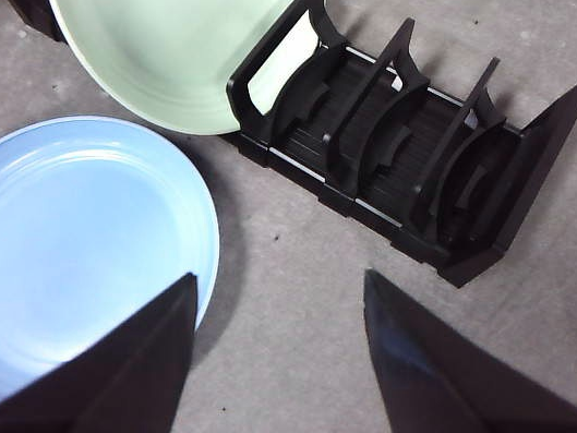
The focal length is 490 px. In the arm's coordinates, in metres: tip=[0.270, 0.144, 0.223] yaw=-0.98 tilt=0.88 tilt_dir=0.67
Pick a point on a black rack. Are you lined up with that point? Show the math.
Black rack: pixel (430, 168)
Where the gripper would land if lowered vertically: (306, 378)
Offset right in the picture ≈ 0.071 m
Offset up in the picture ≈ 0.095 m
Picture right, in the arm's axes = (cos(yaw), sin(yaw)) = (cos(-0.98), sin(-0.98)) = (0.557, -0.830)
Picture up, in the arm's axes = (-sin(yaw), cos(yaw)) = (0.830, 0.557)
Move = offset right × picture right + offset up × picture up = 0.071 × (0.557, -0.830) + 0.095 × (0.830, 0.557) = (0.118, -0.006) m
New position = tip + move = (0.270, 0.144) + (0.118, -0.006) = (0.388, 0.138) m
Length of the move = √(0.118² + (-0.006)²) = 0.118 m
Lined up (within 0.02 m)? 0.118 ≥ 0.02, so no
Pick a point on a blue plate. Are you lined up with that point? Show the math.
Blue plate: pixel (79, 215)
Where the gripper would land if lowered vertically: (306, 378)
Offset right in the picture ≈ -0.154 m
Offset up in the picture ≈ 0.103 m
Picture right, in the arm's axes = (cos(yaw), sin(yaw)) = (cos(-0.98), sin(-0.98)) = (0.557, -0.830)
Picture up, in the arm's axes = (-sin(yaw), cos(yaw)) = (0.830, 0.557)
Move = offset right × picture right + offset up × picture up = -0.154 × (0.557, -0.830) + 0.103 × (0.830, 0.557) = (0.000, 0.185) m
New position = tip + move = (0.270, 0.144) + (0.000, 0.185) = (0.270, 0.329) m
Length of the move = √(0.000² + 0.185²) = 0.185 m
Lined up (within 0.02 m)? 0.185 ≥ 0.02, so no
